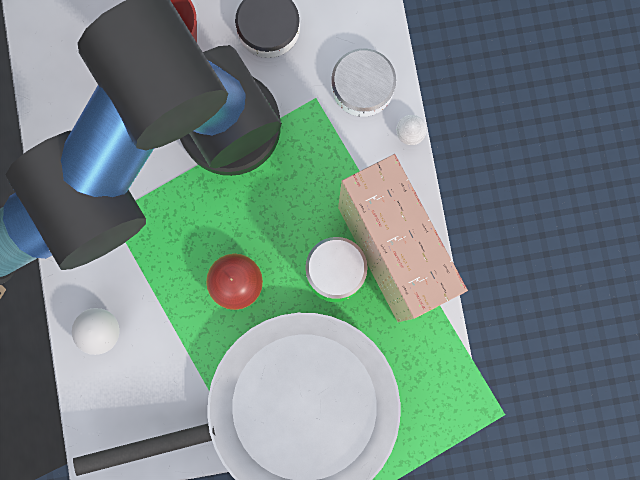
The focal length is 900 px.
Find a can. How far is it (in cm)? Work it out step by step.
Position in the image: (363, 82)
Edges: (363, 48), (363, 116)
Size in the image = 116 − 48 = 68 px
Physical size ≈ 8.9 cm
Depth = focal length × physical size / size in the image = 900 × 8.9 / 68 = 117.8 cm
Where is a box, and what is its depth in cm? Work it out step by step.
Position in the image: (398, 240)
Edges: (361, 170), (433, 308)
Size in the image = √((433 − 361)² + (308 − 170)²) = 156 px
Physical size ≈ 16.9 cm
Depth = focal length × physical size / size in the image = 900 × 16.9 / 156 = 97.5 cm
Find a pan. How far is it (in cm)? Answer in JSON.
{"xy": [289, 406], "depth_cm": 116.2}
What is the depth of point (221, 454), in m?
1.117
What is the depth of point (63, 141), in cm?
91.1
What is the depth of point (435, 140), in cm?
210.4
